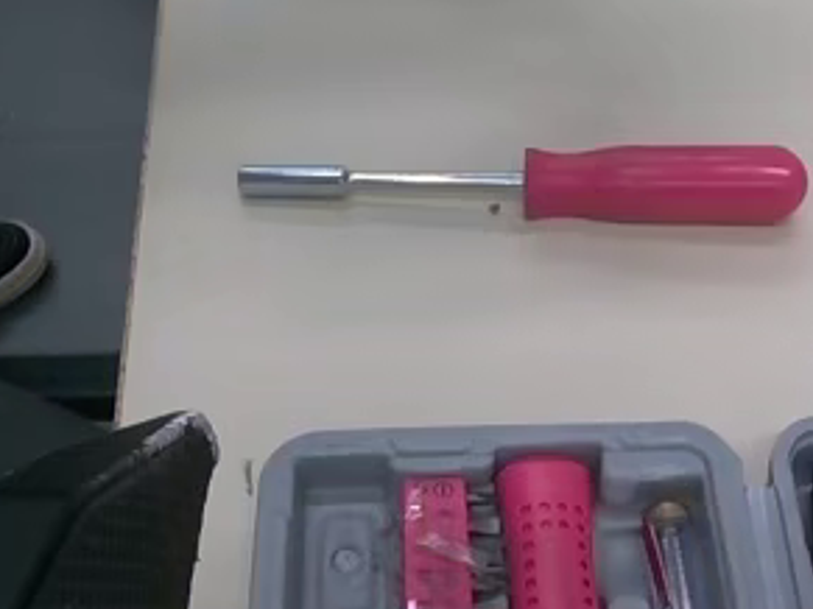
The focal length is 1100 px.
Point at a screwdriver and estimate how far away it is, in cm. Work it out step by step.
Pixel: (688, 182)
Edge pixels: (238, 185), (806, 185)
Size in the image = 806 - 238 = 568 px
Physical size ≈ 17.2 cm
Depth = focal length * physical size / size in the image = 1100 * 17.2 / 568 = 33.3 cm
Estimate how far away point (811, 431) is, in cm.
27.5
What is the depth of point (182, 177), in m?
0.34
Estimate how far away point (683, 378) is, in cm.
30.9
